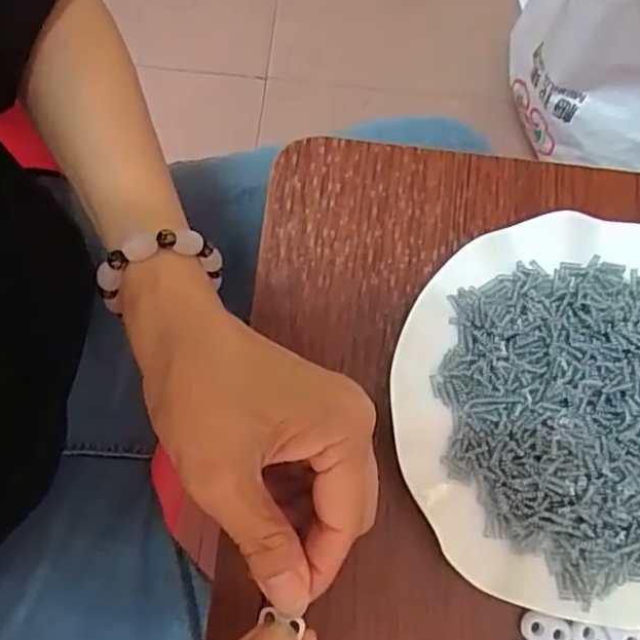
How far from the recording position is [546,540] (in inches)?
11.47

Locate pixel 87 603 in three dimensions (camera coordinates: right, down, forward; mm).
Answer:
(-156, 190, 430)

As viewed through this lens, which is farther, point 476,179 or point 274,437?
point 476,179

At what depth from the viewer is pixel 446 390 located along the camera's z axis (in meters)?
0.309

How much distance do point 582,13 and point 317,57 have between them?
0.460 meters

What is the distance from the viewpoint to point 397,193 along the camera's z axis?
351 millimetres

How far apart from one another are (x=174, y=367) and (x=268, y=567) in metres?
0.081

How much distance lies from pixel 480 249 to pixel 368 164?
0.082m

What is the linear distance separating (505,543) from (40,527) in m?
0.311

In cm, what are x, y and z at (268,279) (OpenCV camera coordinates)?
(-2.7, -2.1, 33.4)

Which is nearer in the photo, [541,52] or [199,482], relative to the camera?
[199,482]

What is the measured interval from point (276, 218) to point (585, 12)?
0.550 metres

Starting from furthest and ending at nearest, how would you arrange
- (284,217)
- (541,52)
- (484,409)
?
(541,52), (284,217), (484,409)

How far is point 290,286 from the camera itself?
33.7cm

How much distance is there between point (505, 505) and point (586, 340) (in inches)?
3.50

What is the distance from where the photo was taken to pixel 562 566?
11.37 inches

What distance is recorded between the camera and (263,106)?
1.018 meters

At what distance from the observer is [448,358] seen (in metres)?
0.311

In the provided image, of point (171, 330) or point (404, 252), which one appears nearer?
point (171, 330)

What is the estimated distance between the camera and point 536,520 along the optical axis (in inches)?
11.57

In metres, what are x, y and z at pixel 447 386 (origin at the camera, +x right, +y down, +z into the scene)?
(0.061, 0.032, 0.309)

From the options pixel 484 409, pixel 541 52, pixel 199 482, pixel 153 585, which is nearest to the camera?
pixel 199 482

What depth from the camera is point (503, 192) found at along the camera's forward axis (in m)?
0.355
